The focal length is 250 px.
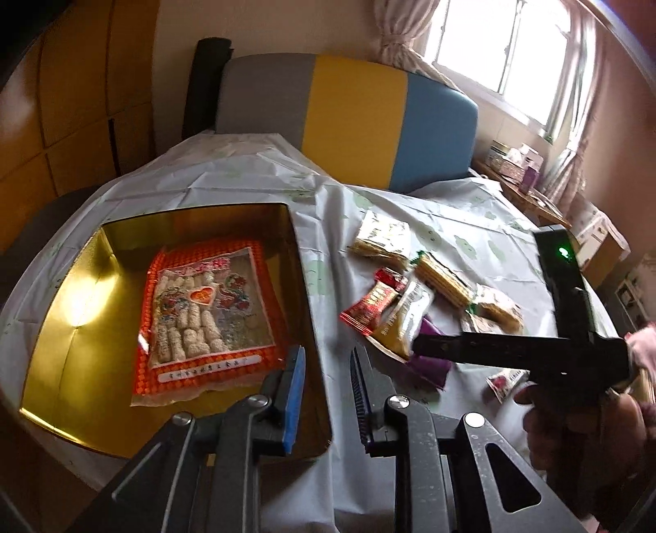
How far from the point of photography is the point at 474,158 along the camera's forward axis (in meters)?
1.110

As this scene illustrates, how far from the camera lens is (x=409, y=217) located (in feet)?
1.359

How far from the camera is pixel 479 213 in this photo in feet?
2.501

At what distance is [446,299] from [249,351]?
0.242m

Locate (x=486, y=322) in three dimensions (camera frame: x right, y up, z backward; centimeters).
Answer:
(20.0, -4.5, -26.7)

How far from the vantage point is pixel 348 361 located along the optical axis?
0.221m

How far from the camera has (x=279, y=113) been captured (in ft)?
2.566

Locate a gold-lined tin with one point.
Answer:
(78, 287)

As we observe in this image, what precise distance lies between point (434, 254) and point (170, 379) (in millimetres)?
378

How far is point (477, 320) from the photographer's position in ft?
0.875

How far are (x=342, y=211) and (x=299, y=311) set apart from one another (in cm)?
21.1

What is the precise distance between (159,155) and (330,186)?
49.19 inches

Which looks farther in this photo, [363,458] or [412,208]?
[412,208]

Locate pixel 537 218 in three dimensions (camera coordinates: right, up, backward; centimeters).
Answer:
(97.7, 31.4, -82.7)

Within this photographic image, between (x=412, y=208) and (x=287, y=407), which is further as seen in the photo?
(x=412, y=208)

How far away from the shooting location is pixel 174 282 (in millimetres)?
229

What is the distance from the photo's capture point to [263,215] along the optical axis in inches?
11.65

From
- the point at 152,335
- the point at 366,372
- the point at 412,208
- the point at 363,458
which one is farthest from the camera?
the point at 412,208
